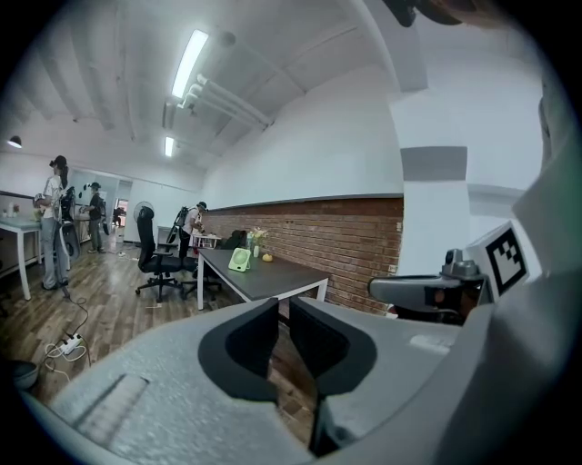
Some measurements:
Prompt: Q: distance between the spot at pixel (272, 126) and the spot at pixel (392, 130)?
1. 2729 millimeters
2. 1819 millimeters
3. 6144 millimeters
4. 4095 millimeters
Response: 2

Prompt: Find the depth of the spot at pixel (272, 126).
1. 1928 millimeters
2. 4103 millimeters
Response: 1

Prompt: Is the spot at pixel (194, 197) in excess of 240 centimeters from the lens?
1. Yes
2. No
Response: 1

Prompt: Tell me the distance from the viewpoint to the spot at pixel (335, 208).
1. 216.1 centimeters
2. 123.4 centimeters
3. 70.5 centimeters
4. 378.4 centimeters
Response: 2

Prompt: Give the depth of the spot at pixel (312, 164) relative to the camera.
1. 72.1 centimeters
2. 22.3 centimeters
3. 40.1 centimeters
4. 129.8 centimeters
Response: 4

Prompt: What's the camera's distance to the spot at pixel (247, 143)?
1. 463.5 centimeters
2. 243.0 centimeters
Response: 2

